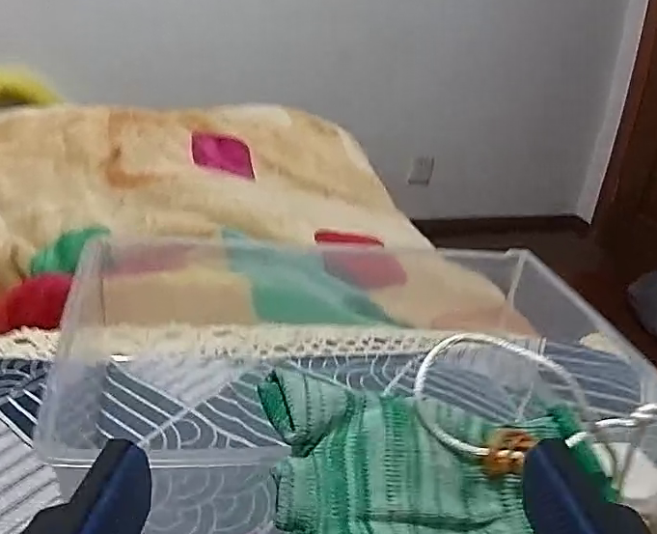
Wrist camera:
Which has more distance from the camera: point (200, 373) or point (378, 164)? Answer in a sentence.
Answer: Comparing how far point (378, 164) and point (200, 373) are from the camera, the farther is point (378, 164).
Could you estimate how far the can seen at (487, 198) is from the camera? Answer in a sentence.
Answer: I can't answer that: there isn't a can in the photo.
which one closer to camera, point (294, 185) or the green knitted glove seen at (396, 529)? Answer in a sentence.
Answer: Of point (294, 185) and the green knitted glove seen at (396, 529), the camera is closer to the green knitted glove seen at (396, 529).
